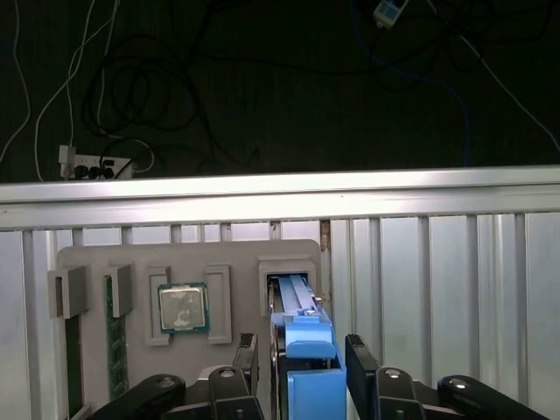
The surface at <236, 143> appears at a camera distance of 110.1 centimeters.
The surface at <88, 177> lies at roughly 108.2 centimeters from the camera.
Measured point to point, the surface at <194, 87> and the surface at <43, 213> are 92.1 centimeters apart.
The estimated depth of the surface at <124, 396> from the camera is 9.4 centimeters.
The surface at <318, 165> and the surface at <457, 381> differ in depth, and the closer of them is the surface at <457, 381>.
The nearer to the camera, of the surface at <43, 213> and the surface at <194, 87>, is the surface at <43, 213>.
